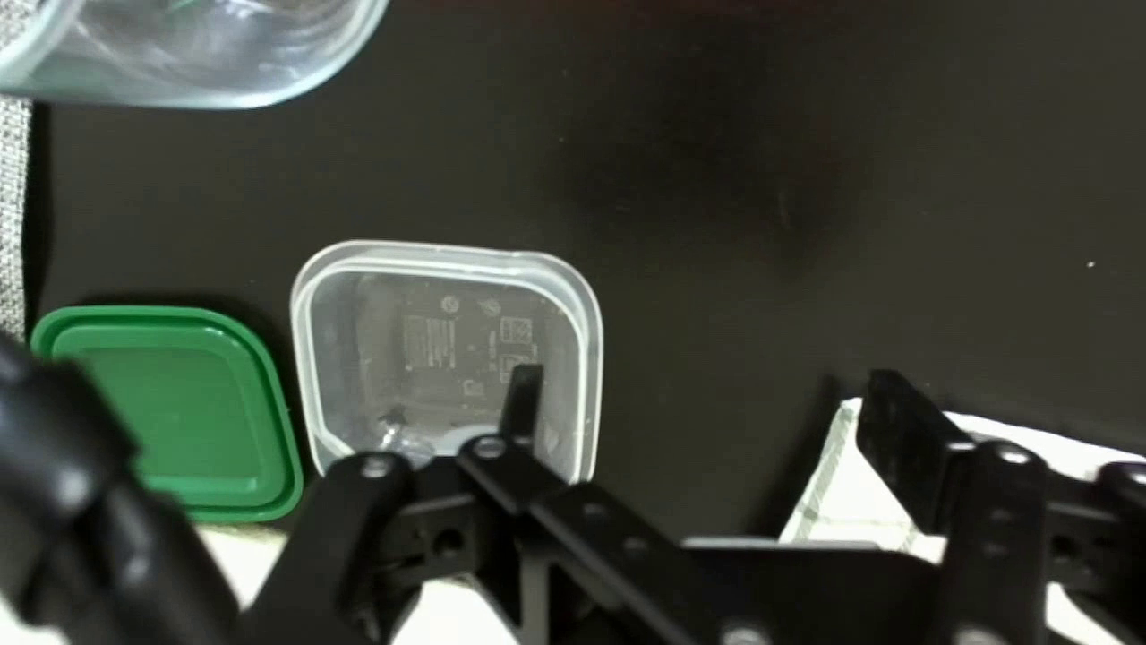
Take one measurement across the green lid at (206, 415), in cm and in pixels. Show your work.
Physical span ~ 9.6 cm
Endpoints: (113, 304), (289, 513)
Apparent span = sqrt((289 - 113)**2 + (513 - 304)**2) = 273 px
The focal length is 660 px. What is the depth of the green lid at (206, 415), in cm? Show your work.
Distance from the camera = focal length * physical span / apparent span = 660 * 9.6 / 273 = 23.2 cm
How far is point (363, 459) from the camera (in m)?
0.111
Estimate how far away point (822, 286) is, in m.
0.198
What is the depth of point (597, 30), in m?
0.175
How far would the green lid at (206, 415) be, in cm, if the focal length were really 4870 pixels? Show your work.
Distance from the camera = focal length * physical span / apparent span = 4870 * 9.6 / 273 = 171.3 cm
